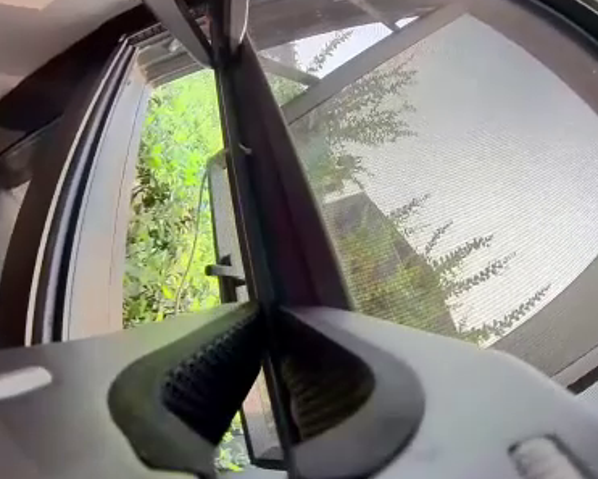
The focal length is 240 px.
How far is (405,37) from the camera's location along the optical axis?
15.49 inches

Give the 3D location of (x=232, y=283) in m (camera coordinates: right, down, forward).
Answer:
(-0.126, 0.087, 0.468)

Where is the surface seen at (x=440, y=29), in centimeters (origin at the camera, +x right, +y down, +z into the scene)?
(33.4, -43.7, 37.7)

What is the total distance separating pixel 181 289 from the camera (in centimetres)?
53.8

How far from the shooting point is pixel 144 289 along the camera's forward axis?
42.2 cm

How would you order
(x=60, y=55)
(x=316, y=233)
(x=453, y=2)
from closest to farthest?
(x=316, y=233), (x=60, y=55), (x=453, y=2)

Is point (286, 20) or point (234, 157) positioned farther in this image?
point (286, 20)

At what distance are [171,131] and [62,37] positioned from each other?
15.18 inches

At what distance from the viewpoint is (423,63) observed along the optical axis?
0.392 m

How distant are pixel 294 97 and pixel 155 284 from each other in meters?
0.515

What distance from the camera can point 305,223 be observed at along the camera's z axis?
0.121m

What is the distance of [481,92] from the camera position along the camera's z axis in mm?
336

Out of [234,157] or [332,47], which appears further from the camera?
[332,47]

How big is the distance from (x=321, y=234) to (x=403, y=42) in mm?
545

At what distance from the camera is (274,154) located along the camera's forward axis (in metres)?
0.129

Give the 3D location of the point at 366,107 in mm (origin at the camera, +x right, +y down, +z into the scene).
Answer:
(145, -263, 443)

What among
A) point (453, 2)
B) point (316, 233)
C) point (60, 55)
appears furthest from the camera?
point (453, 2)

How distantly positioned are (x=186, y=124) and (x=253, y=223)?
78.6 cm

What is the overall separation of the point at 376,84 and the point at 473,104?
197mm

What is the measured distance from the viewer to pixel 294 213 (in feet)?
0.402

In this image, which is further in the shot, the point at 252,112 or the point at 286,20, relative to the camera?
the point at 286,20

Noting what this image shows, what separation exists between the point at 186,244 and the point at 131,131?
334 mm

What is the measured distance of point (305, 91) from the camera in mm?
484
